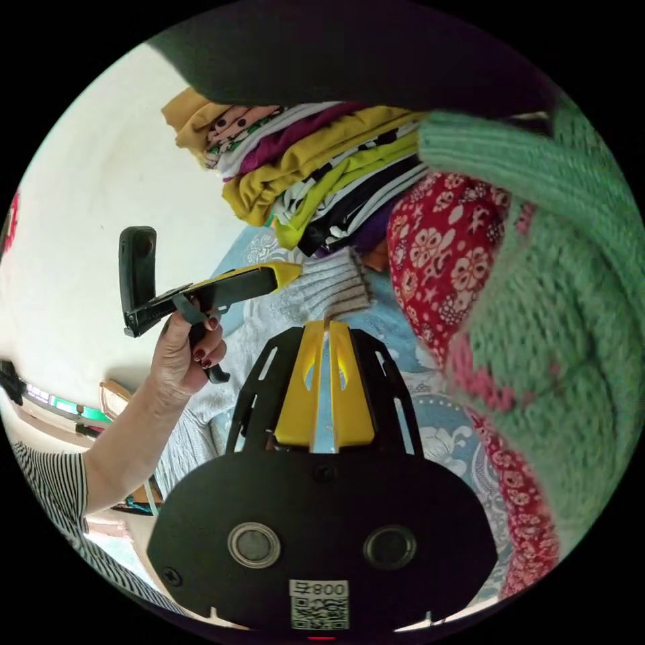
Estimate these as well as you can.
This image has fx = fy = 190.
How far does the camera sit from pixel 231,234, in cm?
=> Close to 63.7 centimeters.
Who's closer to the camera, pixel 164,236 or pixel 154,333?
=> Pixel 164,236 is closer.
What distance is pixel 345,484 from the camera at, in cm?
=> Somewhere near 4.2 centimeters.
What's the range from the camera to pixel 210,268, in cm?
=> Around 68.5 centimeters.
